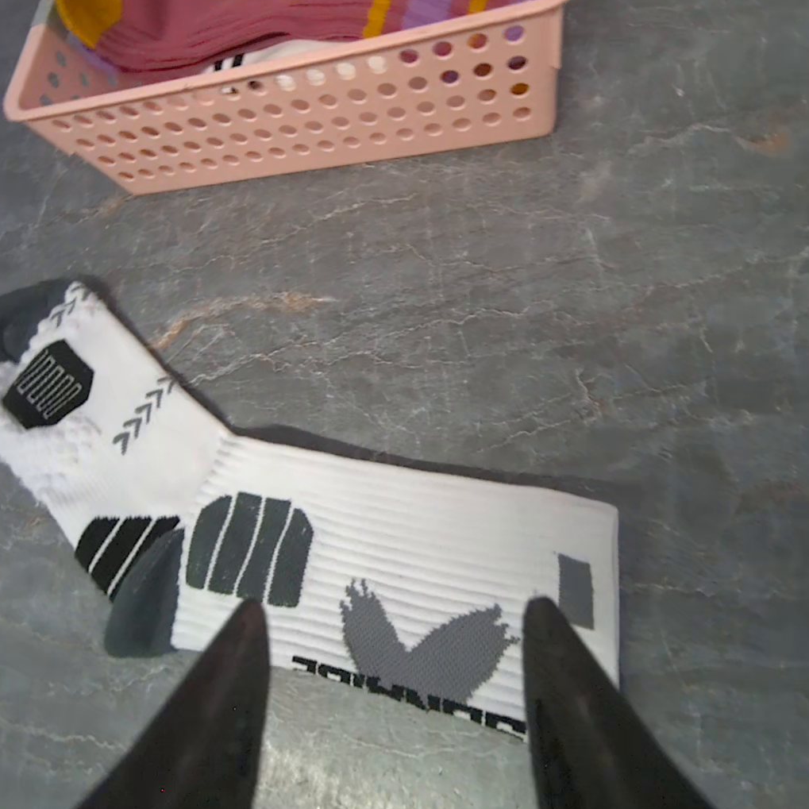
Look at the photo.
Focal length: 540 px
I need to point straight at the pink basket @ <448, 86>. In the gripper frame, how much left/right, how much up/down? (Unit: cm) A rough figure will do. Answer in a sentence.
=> Shift 2 centimeters right and 7 centimeters up.
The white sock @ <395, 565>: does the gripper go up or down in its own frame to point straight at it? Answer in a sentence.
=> You'd move down.
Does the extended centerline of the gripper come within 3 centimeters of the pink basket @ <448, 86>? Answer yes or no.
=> No
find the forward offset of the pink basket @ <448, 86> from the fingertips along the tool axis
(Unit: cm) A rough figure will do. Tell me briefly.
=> The pink basket @ <448, 86>: 20 centimeters.
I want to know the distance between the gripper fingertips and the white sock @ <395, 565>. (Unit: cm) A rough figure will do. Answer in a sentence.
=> I estimate 14 centimeters.
